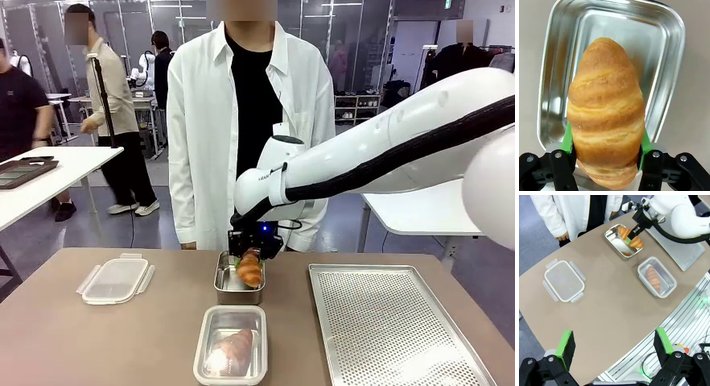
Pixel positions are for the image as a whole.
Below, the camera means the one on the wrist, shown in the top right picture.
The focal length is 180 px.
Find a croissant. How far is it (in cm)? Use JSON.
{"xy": [606, 104], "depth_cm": 10.2}
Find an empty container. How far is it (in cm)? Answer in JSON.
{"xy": [597, 24], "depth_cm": 19.5}
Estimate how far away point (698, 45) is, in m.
0.183
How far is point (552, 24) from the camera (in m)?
0.154
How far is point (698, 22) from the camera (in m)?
0.178
